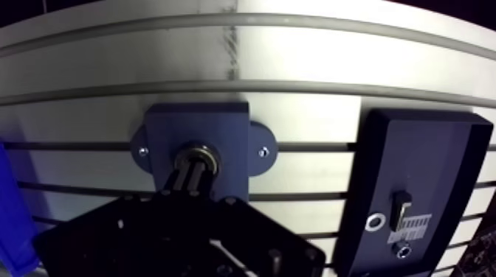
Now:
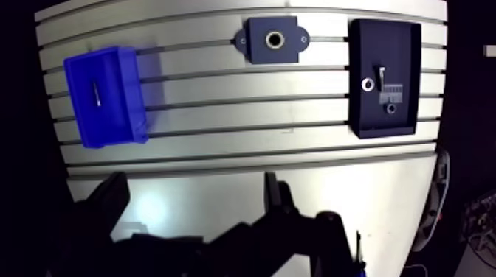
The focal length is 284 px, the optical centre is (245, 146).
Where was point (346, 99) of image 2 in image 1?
[332, 239]
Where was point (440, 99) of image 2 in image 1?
[478, 220]
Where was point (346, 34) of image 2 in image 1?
[353, 139]
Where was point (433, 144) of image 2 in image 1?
[449, 271]
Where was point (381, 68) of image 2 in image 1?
[406, 204]
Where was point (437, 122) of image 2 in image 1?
[464, 246]
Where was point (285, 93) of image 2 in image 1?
hidden
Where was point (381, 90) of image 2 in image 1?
[396, 228]
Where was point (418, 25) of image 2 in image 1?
[488, 127]
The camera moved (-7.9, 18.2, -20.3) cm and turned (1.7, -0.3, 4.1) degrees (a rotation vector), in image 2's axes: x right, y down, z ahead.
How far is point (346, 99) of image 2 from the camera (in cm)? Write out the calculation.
Match in image 1: (332, 239)
Lens distortion: too large to triangulate
Estimated depth ≈ 47.4 cm
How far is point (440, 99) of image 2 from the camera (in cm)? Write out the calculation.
Match in image 1: (478, 220)
Lens distortion: too large to triangulate
Estimated depth ≈ 47.3 cm
